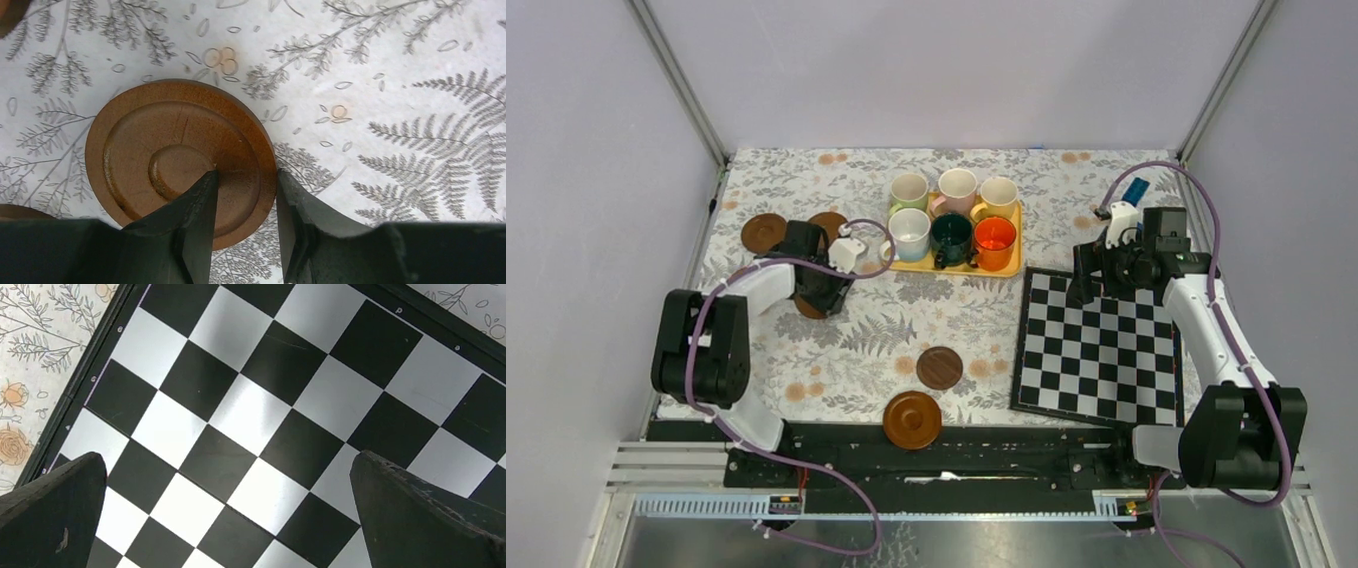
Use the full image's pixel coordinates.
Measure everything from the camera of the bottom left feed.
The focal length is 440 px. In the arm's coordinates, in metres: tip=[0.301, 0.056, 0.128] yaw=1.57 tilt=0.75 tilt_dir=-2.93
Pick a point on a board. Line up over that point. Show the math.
Board: at (282, 394)
Going straight down, the gripper lands at: (265, 412)
Error right in the picture ≈ 0.009 m
Error up in the picture ≈ 0.011 m
Picture right, in the arm's axes = (cos(yaw), sin(yaw)) = (cos(1.57), sin(1.57)) = (0.001, 1.000)
Picture up, in the arm's axes = (-sin(yaw), cos(yaw)) = (-1.000, 0.001)
Move = error right · picture right + error up · picture up = 0.009 · (0.001, 1.000) + 0.011 · (-1.000, 0.001) = (-0.011, 0.009) m
Goal = tip + move = (0.301, 0.056) + (-0.011, 0.009) = (0.290, 0.065) m
Distance to move = √((-0.011)² + 0.009²) = 0.014 m
Lined up to begin with (within 0.02 m)? 0.014 < 0.02, so yes
